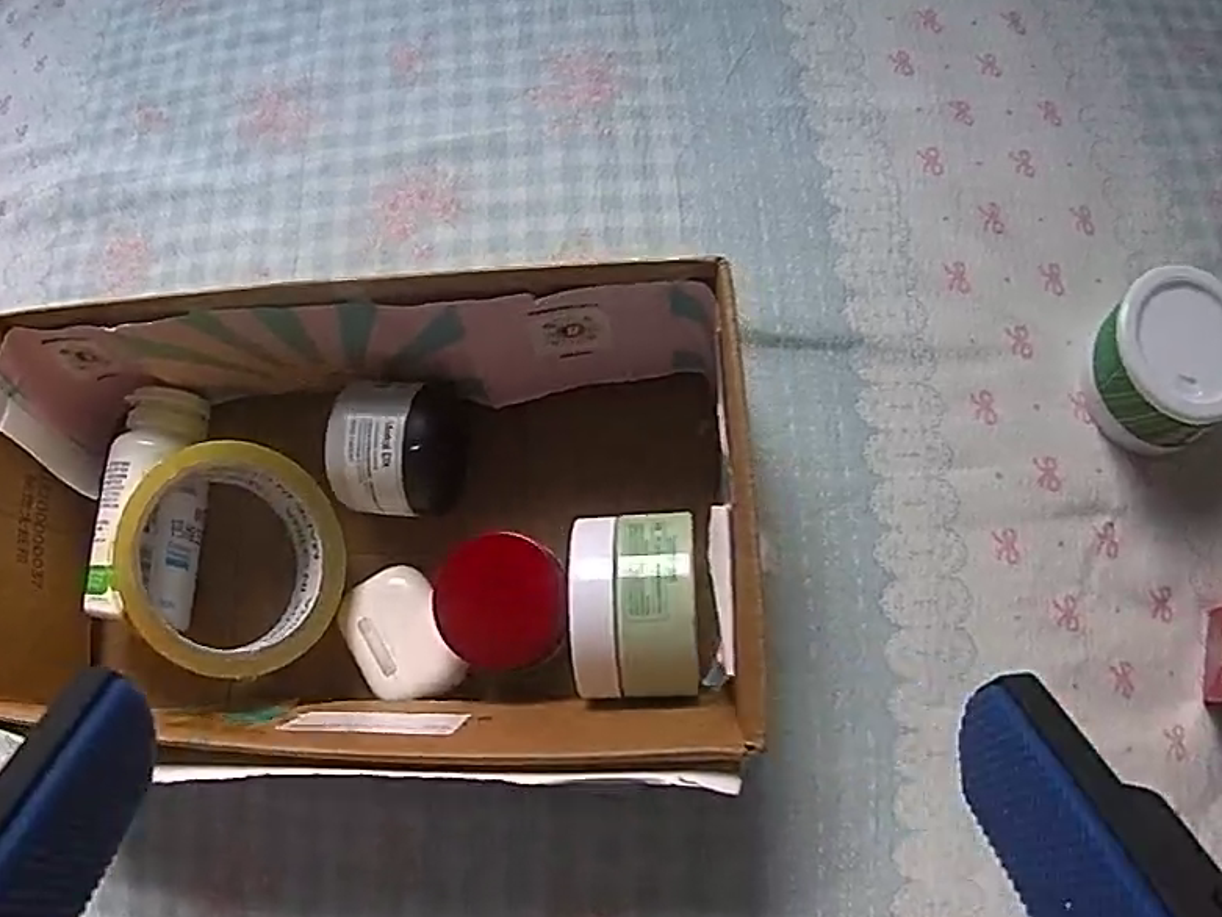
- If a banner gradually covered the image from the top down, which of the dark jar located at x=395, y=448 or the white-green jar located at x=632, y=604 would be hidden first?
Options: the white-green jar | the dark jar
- the dark jar
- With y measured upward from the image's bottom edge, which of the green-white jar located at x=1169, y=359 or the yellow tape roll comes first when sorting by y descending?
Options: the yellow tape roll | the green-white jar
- the green-white jar
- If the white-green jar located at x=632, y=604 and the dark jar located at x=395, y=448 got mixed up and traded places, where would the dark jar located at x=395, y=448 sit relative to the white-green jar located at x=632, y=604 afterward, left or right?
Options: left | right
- right
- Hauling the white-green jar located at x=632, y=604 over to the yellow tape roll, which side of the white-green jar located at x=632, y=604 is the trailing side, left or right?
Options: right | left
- right
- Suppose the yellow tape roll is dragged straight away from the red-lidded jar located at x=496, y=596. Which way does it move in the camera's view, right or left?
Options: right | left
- left
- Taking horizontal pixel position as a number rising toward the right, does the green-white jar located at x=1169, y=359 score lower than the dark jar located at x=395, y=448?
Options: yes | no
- no
